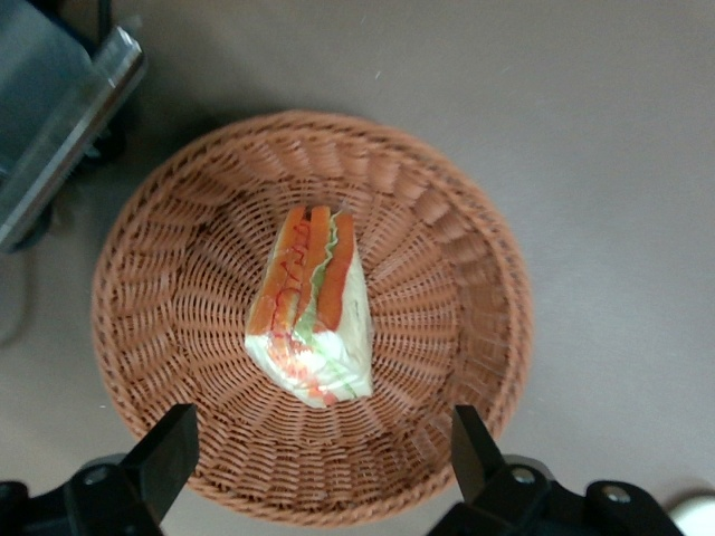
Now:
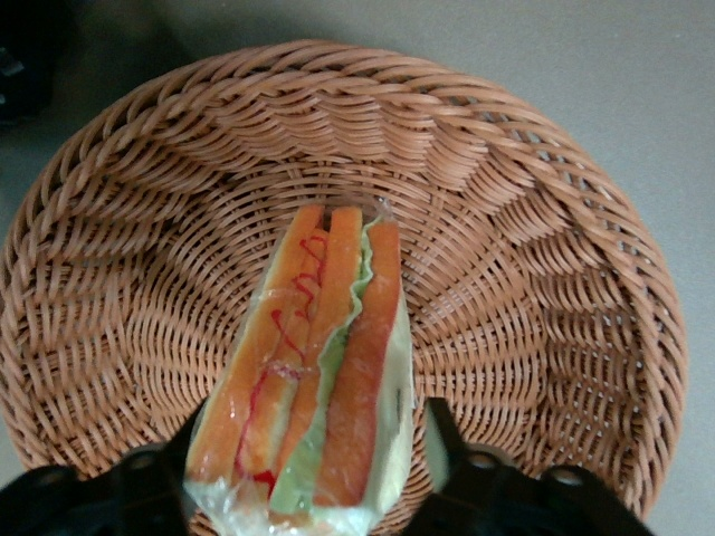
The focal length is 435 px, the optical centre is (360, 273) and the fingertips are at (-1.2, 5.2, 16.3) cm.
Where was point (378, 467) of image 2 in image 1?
[344, 324]
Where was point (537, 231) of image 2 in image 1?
[438, 213]
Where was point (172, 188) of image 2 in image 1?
[207, 202]
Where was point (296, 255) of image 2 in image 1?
[292, 233]
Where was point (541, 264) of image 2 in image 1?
[447, 236]
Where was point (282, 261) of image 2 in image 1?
[283, 237]
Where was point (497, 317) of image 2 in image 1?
[423, 273]
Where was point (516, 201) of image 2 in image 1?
[423, 196]
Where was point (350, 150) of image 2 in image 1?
[320, 171]
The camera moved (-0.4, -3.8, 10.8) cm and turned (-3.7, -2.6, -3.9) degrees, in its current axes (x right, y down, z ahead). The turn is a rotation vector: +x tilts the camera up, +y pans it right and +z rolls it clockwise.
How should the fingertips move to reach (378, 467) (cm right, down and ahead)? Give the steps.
Same point in image 1: (344, 324)
Lens distortion: small
Without the rotation = (344, 324) rotated by (3.7, 2.6, 3.9) degrees = (361, 295)
Disparity in y = 295 - 467 = -172 px
Pixels from centre = 295 - 273 = 22 px
Depth = (focal length * move down - pixels from centre * move ahead) / disparity = (435 * (-3.8) - 22 * 10.8) / (-172) = (-1653 - 237.6) / (-172) = -1890.6 / (-172) = 11.0 cm
Right of the camera = (x - centre x) * depth / focal length = (378 - 360) * 11.0 / 435 = 0.5 cm
Down from the camera = (y - centre y) * depth / focal length = (467 - 273) * 11.0 / 435 = 4.9 cm
From the fingertips = (right, down, depth) - fingertips = (0.5, 4.9, 11.0) - (-1.2, 5.2, 16.3) = (1.7, -0.3, -5.3) cm
Between the fingers? no
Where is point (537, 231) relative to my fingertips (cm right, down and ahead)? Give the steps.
Same point in image 1: (438, 213)
Lens distortion: small
Without the rotation = (438, 213) rotated by (3.7, 2.6, 3.9) degrees = (464, 190)
Disparity in x = 464 - 537 = -73 px
Pixels from centre = 464 - 360 = 104 px
Depth = (focal length * move right - pixels from centre * move ahead) / disparity = (435 * (-0.4) - 104 * 10.8) / (-73) = (-174 - 1123.2) / (-73) = -1297.2 / (-73) = 17.8 cm
Right of the camera = (x - centre x) * depth / focal length = (537 - 360) * 17.8 / 435 = 7.2 cm
Down from the camera = (y - centre y) * depth / focal length = (231 - 273) * 17.8 / 435 = -1.7 cm
From the fingertips = (right, down, depth) - fingertips = (7.2, -1.7, 17.8) - (-1.2, 5.2, 16.3) = (8.4, -6.9, 1.5) cm
Between the fingers? no
